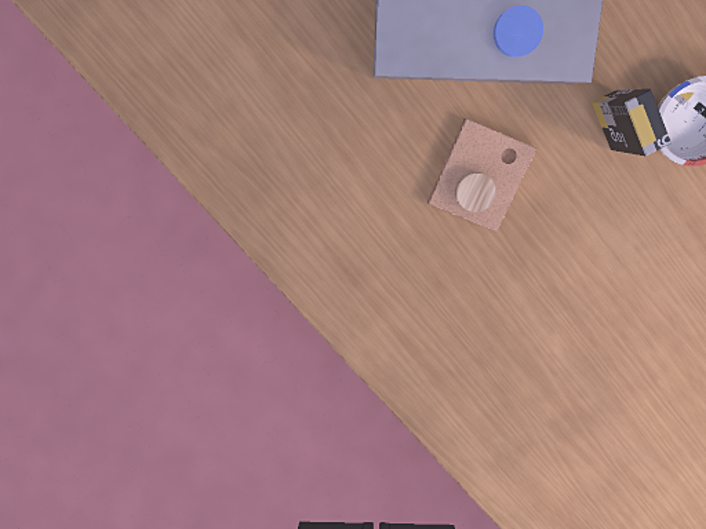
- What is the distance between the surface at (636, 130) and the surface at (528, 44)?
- 9 cm
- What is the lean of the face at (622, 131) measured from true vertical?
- 0 degrees
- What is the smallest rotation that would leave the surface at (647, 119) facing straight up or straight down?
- 0 degrees
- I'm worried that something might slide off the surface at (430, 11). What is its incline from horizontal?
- 0 degrees
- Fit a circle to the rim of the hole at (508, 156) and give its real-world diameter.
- 1 cm
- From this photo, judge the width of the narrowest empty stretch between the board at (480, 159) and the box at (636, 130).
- 5 cm
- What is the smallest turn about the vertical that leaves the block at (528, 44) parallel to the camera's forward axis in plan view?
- 89 degrees
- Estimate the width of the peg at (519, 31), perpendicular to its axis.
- 3 cm
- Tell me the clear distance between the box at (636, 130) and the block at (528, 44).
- 2 cm
